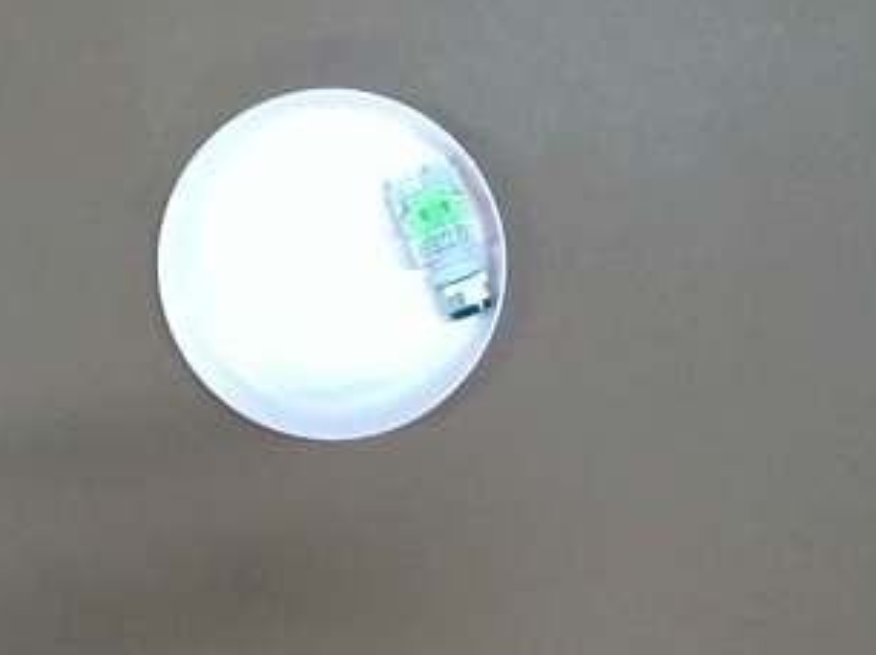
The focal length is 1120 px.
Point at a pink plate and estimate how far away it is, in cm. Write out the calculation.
Position in the image: (268, 294)
Edges: (156, 265), (506, 265)
Span in the image = 506 - 156 = 350 px
Real span ≈ 18.6 cm
Distance from the camera = focal length × real span / span in the image = 1120 × 18.6 / 350 = 59.5 cm
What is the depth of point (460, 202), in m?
0.567
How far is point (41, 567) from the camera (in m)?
0.639
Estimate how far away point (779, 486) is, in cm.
61.6
